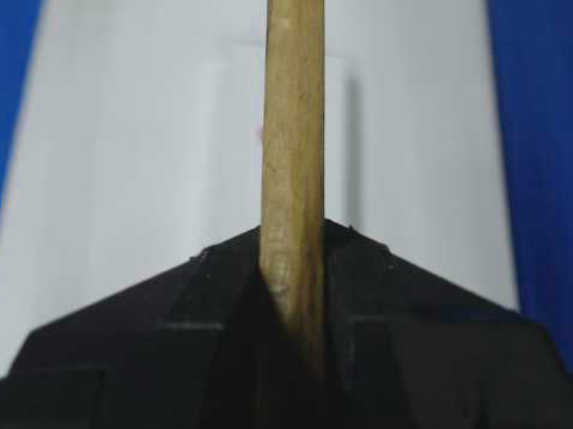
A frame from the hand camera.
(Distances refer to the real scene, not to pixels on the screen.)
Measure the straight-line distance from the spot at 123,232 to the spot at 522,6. About 250 millimeters apart.
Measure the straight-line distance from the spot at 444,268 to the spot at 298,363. About 245 millimeters apart.
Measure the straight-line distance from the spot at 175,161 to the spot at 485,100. About 162 millimeters apart.
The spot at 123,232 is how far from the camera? 341 millimeters.
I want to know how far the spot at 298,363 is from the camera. Somewhere near 120 millimeters.
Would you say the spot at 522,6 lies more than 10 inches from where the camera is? yes
